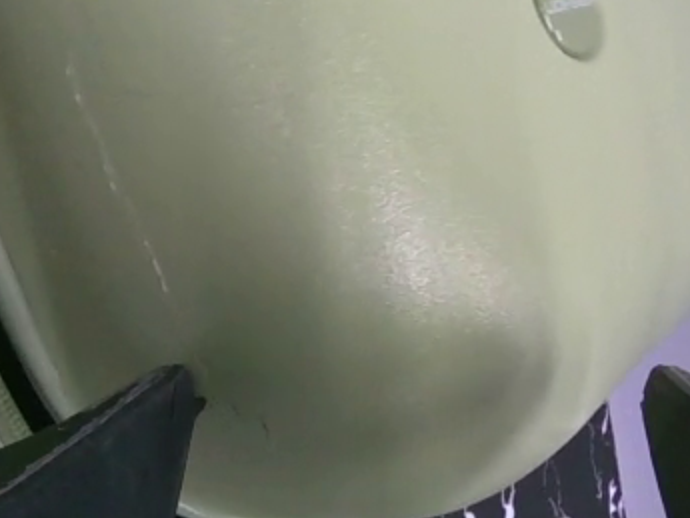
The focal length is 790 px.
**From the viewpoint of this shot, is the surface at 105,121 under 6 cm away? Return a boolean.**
false

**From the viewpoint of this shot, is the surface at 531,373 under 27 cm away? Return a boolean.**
true

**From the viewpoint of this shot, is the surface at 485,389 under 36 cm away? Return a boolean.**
true

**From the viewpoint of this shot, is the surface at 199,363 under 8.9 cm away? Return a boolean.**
false

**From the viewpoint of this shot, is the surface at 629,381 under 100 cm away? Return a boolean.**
true

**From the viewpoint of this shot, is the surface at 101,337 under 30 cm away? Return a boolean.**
true

